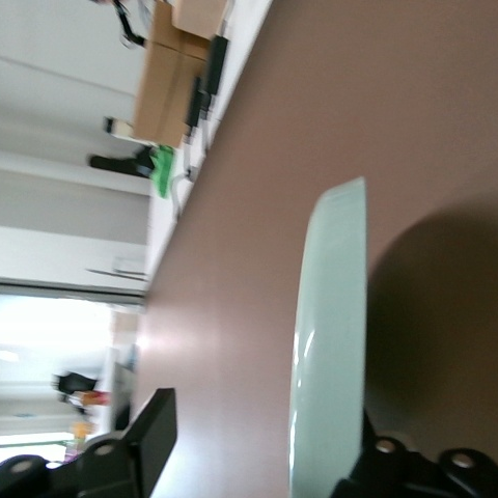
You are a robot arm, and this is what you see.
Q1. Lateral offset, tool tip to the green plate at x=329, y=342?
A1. Right by 2.6 centimetres

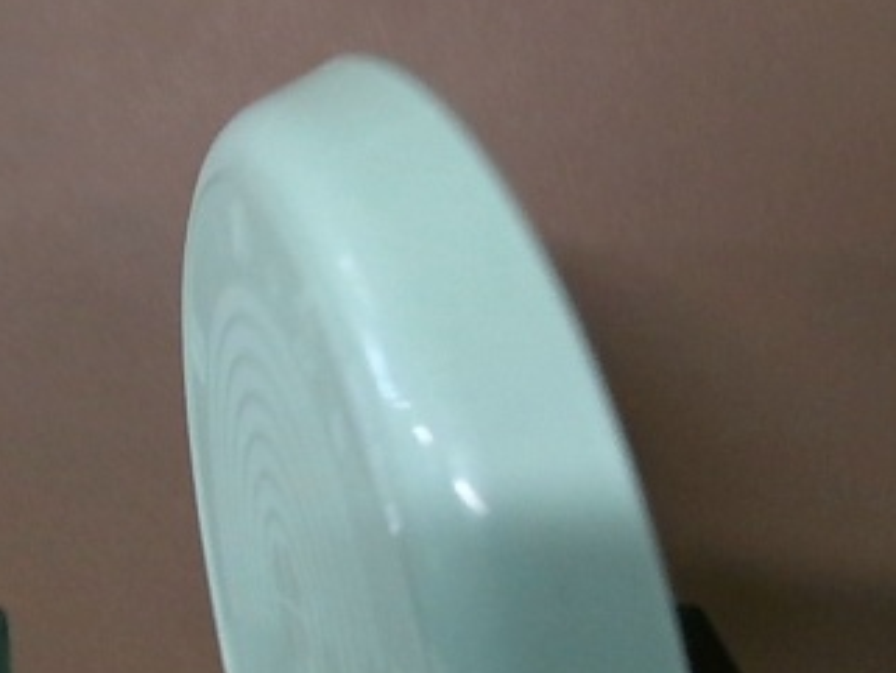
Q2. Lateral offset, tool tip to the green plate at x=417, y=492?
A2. Right by 1.2 centimetres

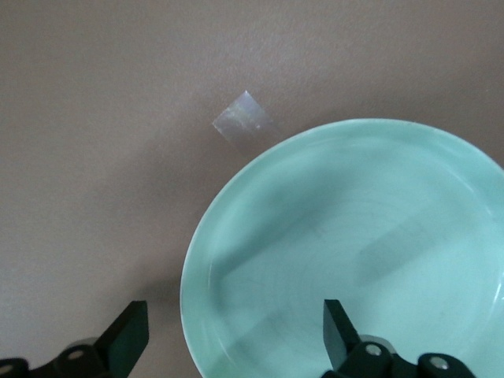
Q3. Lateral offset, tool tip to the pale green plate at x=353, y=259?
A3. Right by 6.1 centimetres

